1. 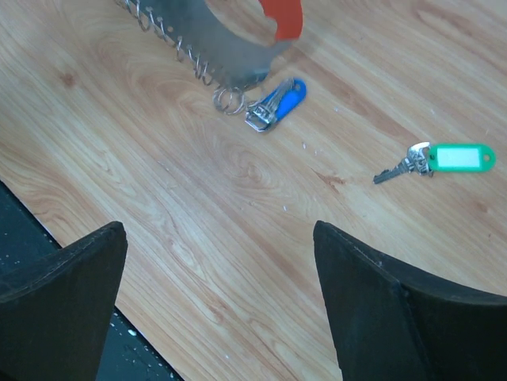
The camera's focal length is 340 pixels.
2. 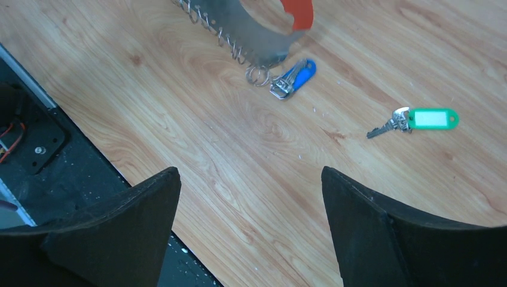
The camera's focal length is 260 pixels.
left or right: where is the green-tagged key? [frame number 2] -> Right.
